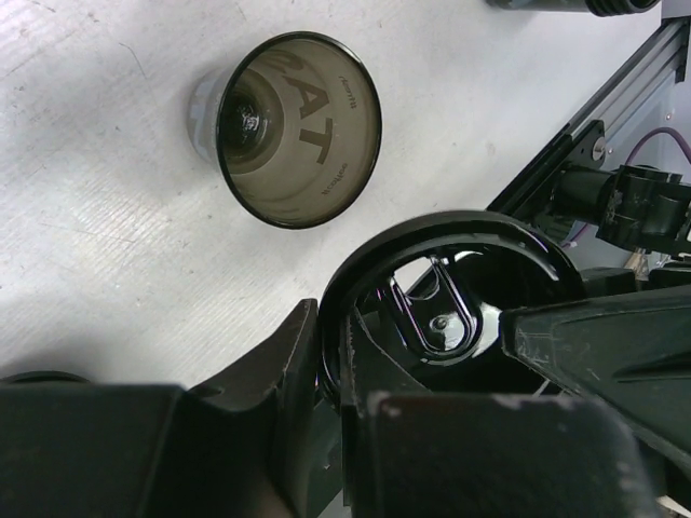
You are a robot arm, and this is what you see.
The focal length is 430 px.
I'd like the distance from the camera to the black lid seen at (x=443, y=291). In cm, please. 15.0 cm.
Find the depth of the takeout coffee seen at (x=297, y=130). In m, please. 0.268 m.
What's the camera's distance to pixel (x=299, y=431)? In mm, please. 106 mm.
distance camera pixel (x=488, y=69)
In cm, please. 38.4 cm.
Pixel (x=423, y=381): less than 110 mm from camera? No.
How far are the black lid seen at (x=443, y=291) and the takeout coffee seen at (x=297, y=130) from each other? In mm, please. 164 mm.
